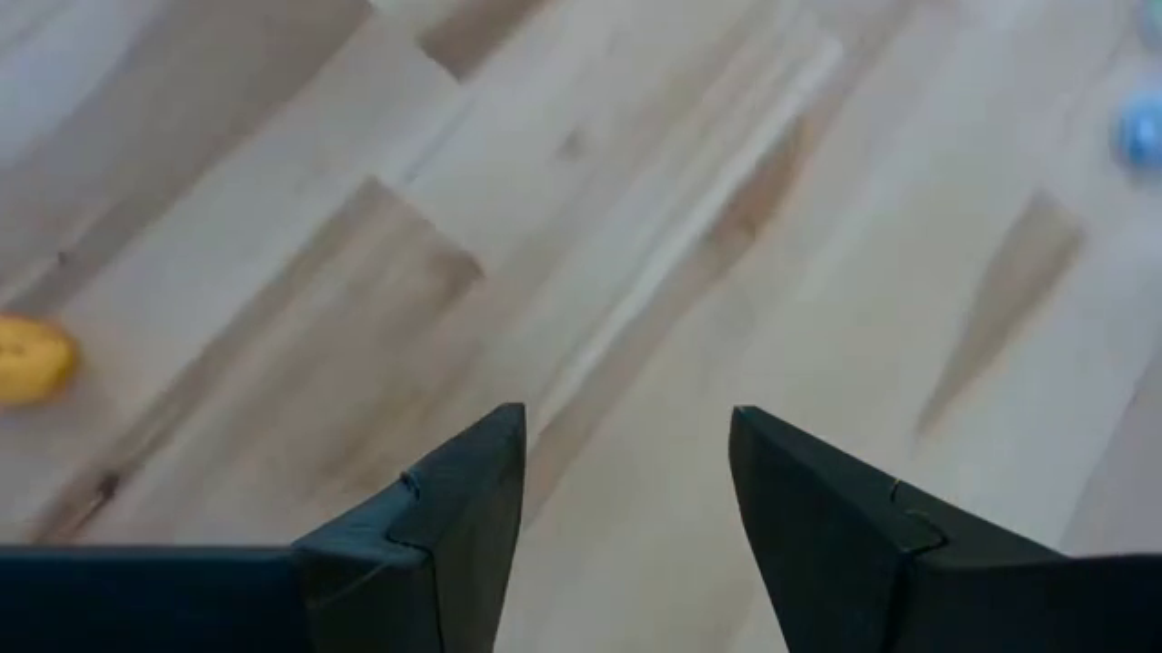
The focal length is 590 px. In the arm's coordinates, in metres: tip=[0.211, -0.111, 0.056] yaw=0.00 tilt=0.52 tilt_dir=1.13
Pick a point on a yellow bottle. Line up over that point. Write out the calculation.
Yellow bottle: pixel (39, 347)
Going straight down, the gripper lands at: (562, 422)
Gap right in the picture ≈ -0.134 m
Gap up in the picture ≈ 0.019 m
Picture right, in the arm's axes = (cos(yaw), sin(yaw)) = (cos(0.00), sin(0.00)) = (1.000, 0.000)
Picture up, in the arm's axes = (-sin(yaw), cos(yaw)) = (0.000, 1.000)
Move = gap right * picture right + gap up * picture up = -0.134 * (1.000, 0.000) + 0.019 * (0.000, 1.000) = (-0.134, 0.019) m
New position = tip + move = (0.211, -0.111) + (-0.134, 0.019) = (0.077, -0.092) m
Distance to move = sqrt((-0.134)^2 + 0.019^2) = 0.135 m
Lined up to begin with (within 0.02 m)? 0.135 >= 0.02, so no
